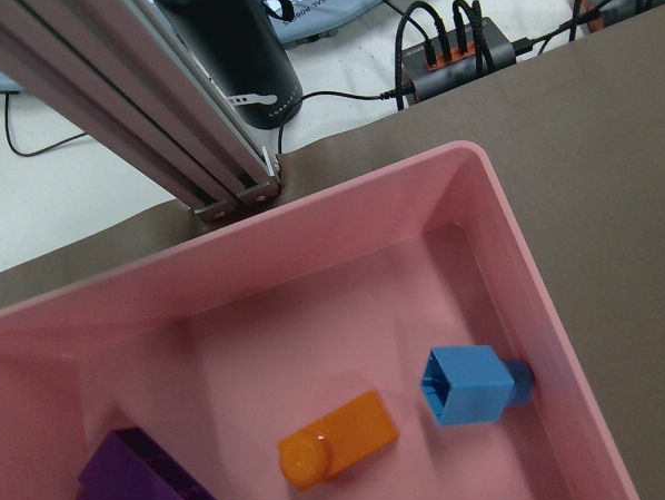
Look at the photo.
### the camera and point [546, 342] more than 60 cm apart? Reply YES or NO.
NO

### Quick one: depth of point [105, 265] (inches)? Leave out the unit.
16

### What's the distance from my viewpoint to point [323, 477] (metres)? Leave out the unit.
0.30

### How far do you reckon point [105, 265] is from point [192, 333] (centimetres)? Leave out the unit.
10

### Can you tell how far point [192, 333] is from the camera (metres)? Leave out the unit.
0.37

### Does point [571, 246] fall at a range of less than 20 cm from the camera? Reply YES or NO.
NO

